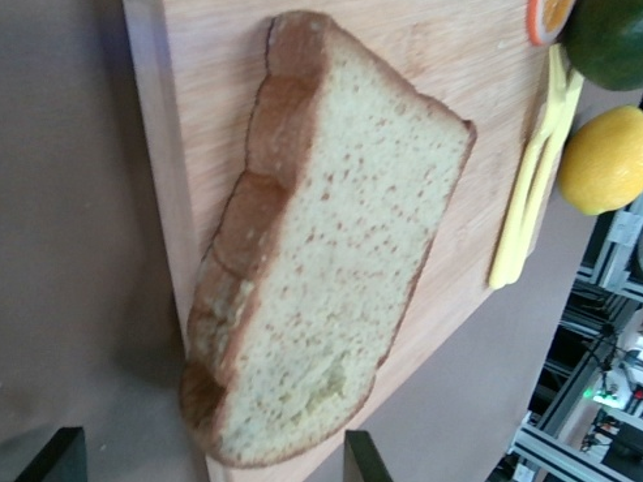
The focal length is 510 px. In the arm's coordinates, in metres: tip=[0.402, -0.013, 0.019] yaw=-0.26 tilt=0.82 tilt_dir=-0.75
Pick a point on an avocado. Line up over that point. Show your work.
Avocado: at (616, 28)
Going straight down, the gripper lands at: (219, 447)
Error right in the image ≈ 0.242 m
Error up in the image ≈ 0.118 m
Image right, in the arm's axes = (cos(yaw), sin(yaw)) = (cos(-0.26), sin(-0.26)) = (0.966, -0.257)
Image up, in the arm's axes = (-sin(yaw), cos(yaw)) = (0.257, 0.966)
Move = error right × image right + error up × image up = 0.242 × (0.966, -0.257) + 0.118 × (0.257, 0.966) = (0.264, 0.052) m
Goal = tip + move = (0.402, -0.013) + (0.264, 0.052) = (0.666, 0.039) m
Length of the move = √(0.264² + 0.052²) = 0.269 m
Already lined up (within 0.02 m)? 0.269 ≥ 0.02, so no
